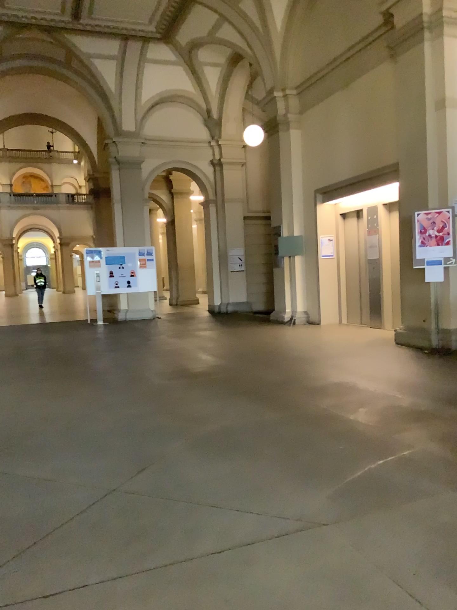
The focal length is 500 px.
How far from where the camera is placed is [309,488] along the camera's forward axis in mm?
2590

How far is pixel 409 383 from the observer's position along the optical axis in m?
4.64

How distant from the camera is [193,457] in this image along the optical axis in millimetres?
3109

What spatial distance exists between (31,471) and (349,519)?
1.86 meters

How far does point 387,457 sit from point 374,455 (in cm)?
9

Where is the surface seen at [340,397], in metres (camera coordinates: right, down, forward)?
(0.96, 0.85, 4.30)

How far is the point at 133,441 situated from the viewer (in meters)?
3.47

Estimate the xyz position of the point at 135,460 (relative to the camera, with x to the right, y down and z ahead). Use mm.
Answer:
(-565, 993, 3105)

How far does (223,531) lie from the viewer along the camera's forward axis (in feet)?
7.22

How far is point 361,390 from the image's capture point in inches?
177

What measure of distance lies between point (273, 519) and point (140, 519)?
24.2 inches

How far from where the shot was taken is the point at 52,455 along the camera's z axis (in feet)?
10.7

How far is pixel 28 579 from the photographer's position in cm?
192

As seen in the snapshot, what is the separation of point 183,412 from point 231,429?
62 centimetres

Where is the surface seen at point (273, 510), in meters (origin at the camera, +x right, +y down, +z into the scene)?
(0.22, 1.00, 2.38)

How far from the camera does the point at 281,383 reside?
494cm
